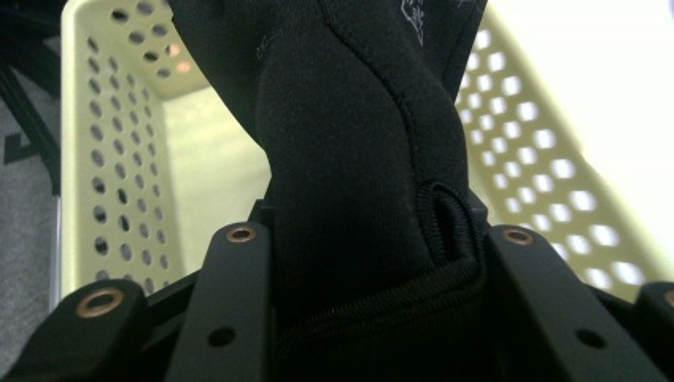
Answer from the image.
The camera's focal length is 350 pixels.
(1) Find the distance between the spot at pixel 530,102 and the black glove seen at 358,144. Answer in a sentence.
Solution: The spot at pixel 530,102 and the black glove seen at 358,144 sit about 12 cm from each other.
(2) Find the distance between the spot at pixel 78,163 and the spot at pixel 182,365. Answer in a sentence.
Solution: The spot at pixel 78,163 and the spot at pixel 182,365 sit about 15 cm from each other.
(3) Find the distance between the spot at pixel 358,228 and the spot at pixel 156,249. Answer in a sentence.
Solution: The spot at pixel 358,228 and the spot at pixel 156,249 sit about 16 cm from each other.
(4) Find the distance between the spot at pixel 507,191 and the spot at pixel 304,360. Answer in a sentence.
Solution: The spot at pixel 507,191 and the spot at pixel 304,360 sit about 16 cm from each other.
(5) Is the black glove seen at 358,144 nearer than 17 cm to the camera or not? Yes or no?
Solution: yes
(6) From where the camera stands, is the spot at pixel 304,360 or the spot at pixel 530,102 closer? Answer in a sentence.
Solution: In the depth comparison of the spot at pixel 304,360 and the spot at pixel 530,102, the closer one is the spot at pixel 304,360.
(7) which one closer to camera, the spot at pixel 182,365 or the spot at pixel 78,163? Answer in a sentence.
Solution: Comparing the spot at pixel 182,365 and the spot at pixel 78,163, the smaller distance from the camera belongs to the spot at pixel 182,365.
